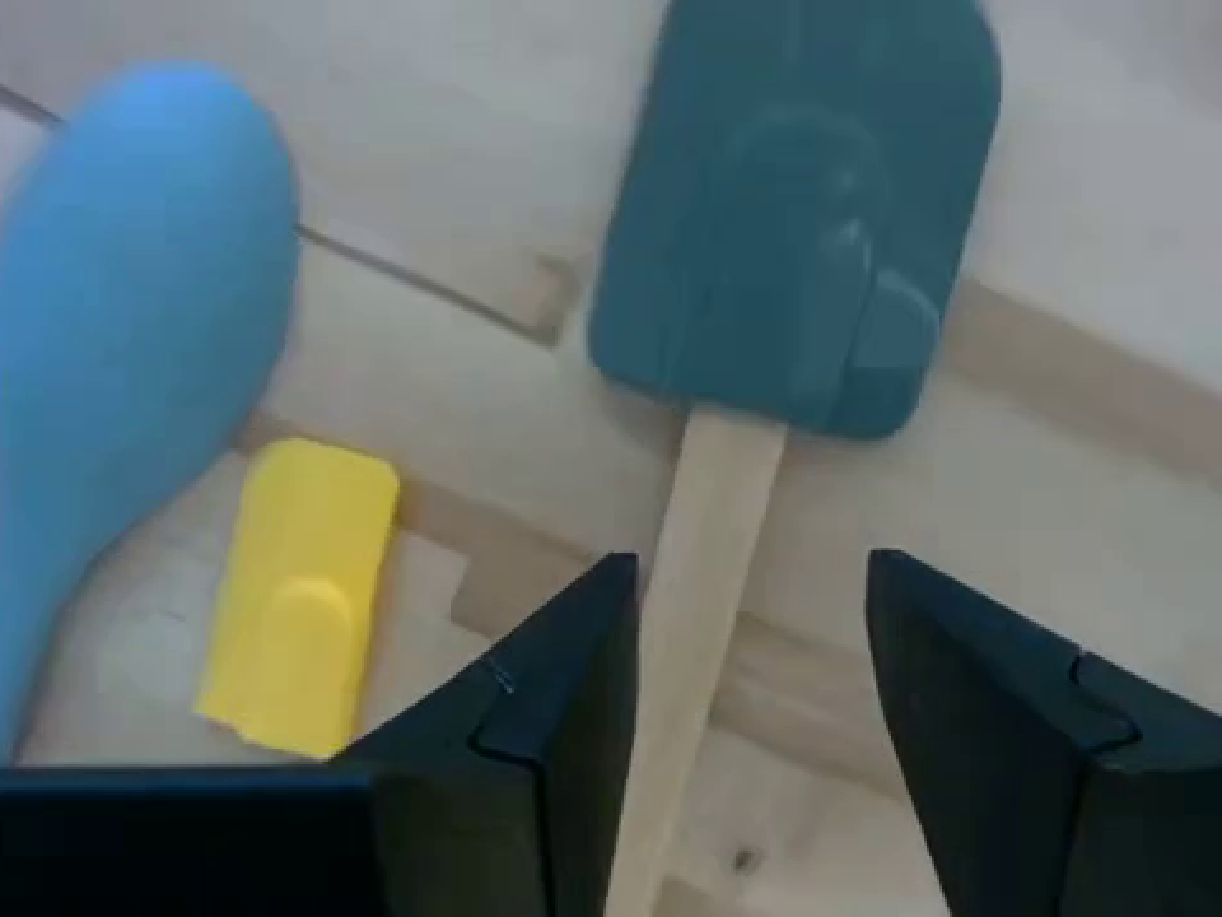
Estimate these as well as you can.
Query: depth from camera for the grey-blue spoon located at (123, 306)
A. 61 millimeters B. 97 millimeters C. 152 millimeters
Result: C
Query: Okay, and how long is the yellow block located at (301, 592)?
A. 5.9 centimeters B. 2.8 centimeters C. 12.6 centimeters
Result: A
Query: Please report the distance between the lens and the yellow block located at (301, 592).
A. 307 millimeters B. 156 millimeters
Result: B
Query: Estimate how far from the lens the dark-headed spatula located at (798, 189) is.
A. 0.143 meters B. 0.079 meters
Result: A
